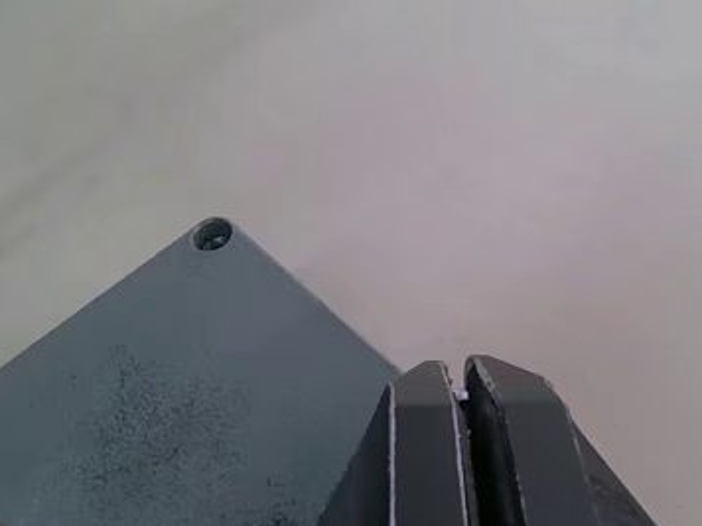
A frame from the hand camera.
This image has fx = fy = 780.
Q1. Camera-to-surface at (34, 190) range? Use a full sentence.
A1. The distance between the lens and the surface at (34, 190) is 263 mm.

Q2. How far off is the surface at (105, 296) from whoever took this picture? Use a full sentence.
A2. The distance between the lens and the surface at (105, 296) is 146 mm.

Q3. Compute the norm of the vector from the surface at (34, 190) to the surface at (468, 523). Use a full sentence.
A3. The actual distance between the surface at (34, 190) and the surface at (468, 523) is close to 235 mm.

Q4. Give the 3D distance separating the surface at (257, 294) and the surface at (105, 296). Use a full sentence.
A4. From the surface at (257, 294) to the surface at (105, 296) it is 30 mm.

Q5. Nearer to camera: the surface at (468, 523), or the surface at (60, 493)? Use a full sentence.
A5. Looking at the surface at (468, 523) and the surface at (60, 493), what sits nearer the lens is the surface at (468, 523).

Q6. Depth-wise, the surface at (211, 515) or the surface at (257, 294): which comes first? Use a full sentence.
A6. Between the surface at (211, 515) and the surface at (257, 294), the lens is nearest to the surface at (211, 515).

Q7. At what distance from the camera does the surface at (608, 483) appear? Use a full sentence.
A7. Seen from the camera, the surface at (608, 483) lies at a depth of 69 mm.

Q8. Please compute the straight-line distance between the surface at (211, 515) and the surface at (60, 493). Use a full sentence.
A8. The actual distance between the surface at (211, 515) and the surface at (60, 493) is close to 26 mm.

